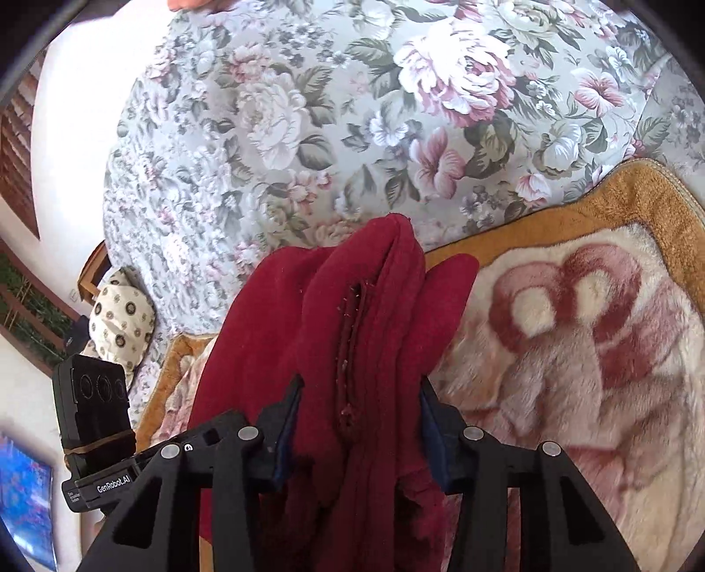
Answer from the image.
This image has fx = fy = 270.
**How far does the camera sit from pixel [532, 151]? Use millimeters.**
177 millimeters

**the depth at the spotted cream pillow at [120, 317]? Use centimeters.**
52.7 centimeters

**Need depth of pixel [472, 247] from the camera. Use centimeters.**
25.2 centimeters

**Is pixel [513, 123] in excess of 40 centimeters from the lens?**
no

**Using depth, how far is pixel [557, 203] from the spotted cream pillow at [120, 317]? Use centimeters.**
89.7 centimeters

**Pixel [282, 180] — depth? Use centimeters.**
30.4 centimeters

